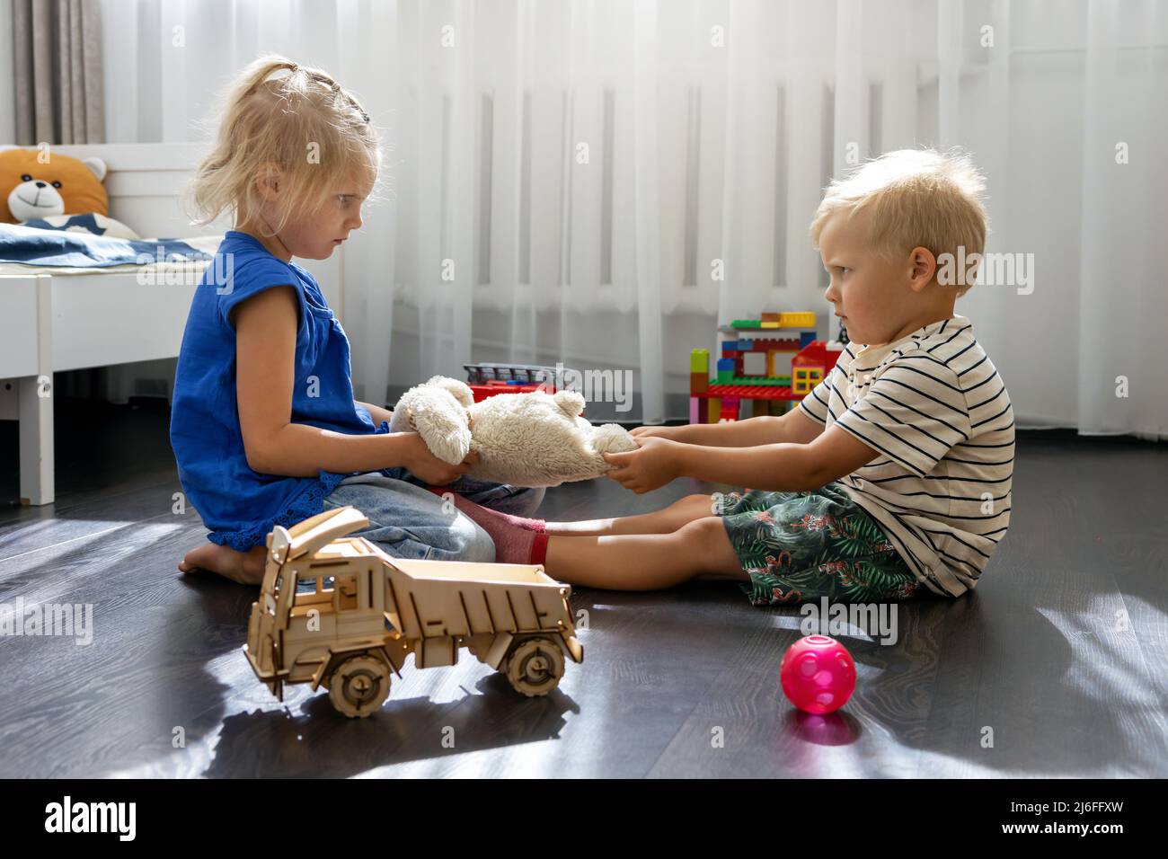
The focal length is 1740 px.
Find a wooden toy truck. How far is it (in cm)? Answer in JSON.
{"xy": [396, 615], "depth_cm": 162.7}
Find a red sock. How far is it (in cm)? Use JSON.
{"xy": [505, 531], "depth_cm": 201.9}
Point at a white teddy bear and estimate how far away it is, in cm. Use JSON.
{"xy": [510, 432], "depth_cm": 196.8}
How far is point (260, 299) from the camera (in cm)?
192.4
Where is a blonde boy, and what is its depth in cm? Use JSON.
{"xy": [851, 438], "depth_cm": 188.6}
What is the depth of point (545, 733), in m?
1.58
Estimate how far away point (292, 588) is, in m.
1.58
